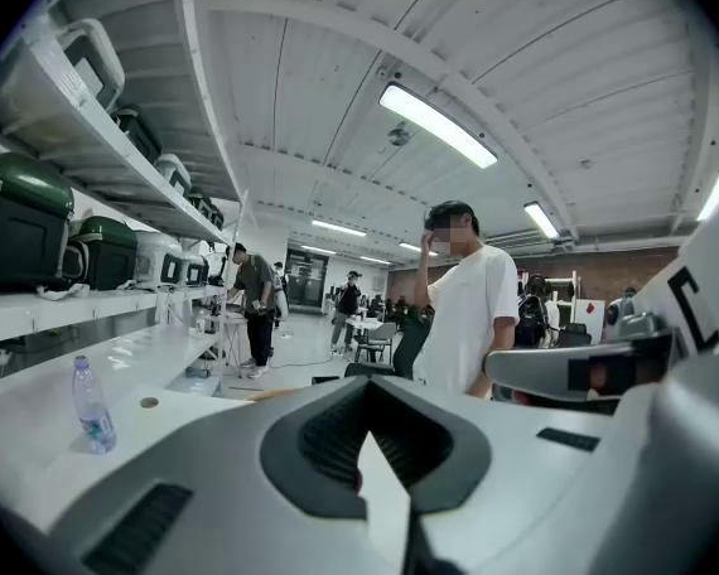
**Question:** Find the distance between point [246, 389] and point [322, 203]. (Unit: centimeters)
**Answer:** 328.9 cm

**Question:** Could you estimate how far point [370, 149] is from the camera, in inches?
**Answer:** 76.4 in

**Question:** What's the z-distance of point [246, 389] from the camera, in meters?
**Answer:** 1.650 m

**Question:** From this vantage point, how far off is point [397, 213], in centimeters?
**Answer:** 349.3 cm

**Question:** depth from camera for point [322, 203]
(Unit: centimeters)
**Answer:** 352.2 cm

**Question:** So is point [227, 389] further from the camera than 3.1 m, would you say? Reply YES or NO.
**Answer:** NO

